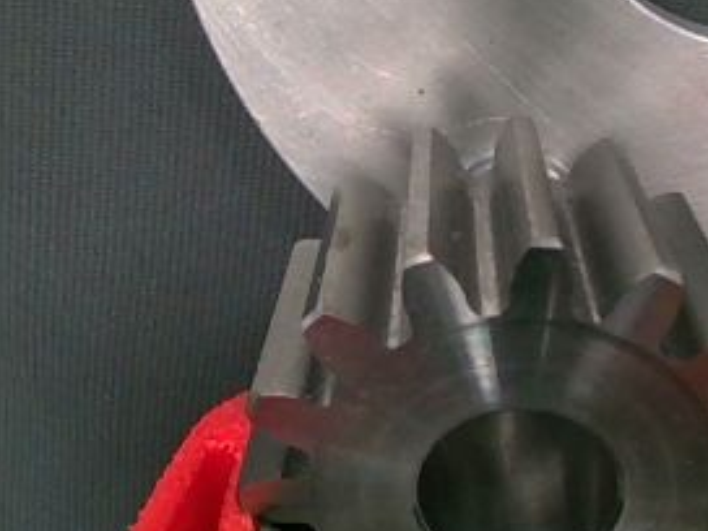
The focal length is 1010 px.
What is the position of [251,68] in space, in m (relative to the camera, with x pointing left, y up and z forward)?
(0.012, 0.023, 0.116)

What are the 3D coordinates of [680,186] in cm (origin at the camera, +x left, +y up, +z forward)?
(-3.7, 0.9, 11.3)

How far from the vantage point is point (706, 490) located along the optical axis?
0.074 m

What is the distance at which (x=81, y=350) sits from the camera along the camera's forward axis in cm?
14.3

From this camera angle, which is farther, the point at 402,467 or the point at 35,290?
the point at 35,290

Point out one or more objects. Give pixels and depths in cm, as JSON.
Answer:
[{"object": "gear", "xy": [519, 425], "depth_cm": 7.7}]

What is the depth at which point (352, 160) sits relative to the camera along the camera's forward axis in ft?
0.388

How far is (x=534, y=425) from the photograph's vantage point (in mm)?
77

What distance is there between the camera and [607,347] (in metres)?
0.070

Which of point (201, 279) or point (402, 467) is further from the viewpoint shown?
point (201, 279)

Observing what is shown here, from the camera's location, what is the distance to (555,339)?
0.070m

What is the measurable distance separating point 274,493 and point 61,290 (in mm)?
72

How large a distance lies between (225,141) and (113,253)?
0.023m

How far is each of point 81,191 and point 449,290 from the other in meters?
0.075

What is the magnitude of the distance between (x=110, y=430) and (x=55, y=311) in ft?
0.065

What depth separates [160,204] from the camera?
131 mm

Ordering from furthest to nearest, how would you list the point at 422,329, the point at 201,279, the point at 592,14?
the point at 201,279, the point at 592,14, the point at 422,329

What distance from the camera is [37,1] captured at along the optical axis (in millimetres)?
122
